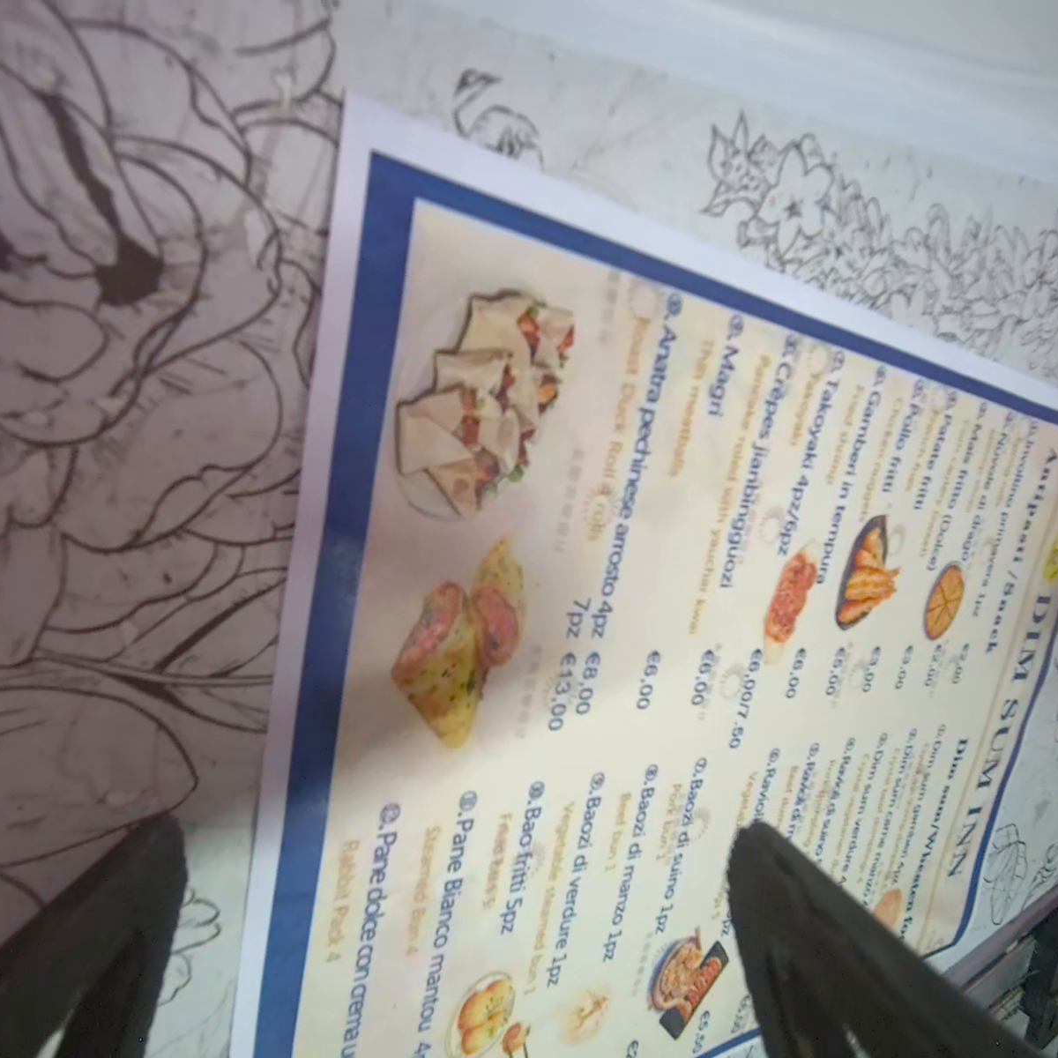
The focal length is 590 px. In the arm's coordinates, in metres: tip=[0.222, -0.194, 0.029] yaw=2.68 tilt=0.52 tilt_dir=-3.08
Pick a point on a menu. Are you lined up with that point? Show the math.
Menu: at (692, 534)
Going straight down, the gripper lands at: (411, 775)
Error right in the image ≈ 0.068 m
Error up in the image ≈ 0.037 m
Image right, in the arm's axes = (cos(yaw), sin(yaw)) = (cos(2.68), sin(2.68)) = (-0.895, 0.445)
Image up, in the arm's axes = (-sin(yaw), cos(yaw)) = (-0.445, -0.895)
Move = error right · image right + error up · image up = 0.068 · (-0.895, 0.445) + 0.037 · (-0.445, -0.895) = (-0.077, -0.003) m
Target = tip + move = (0.222, -0.194) + (-0.077, -0.003) = (0.145, -0.197) m
Distance to move = √((-0.077)² + (-0.003)²) = 0.077 m
Lined up (within 0.02 m)? 0.077 ≥ 0.02, so no
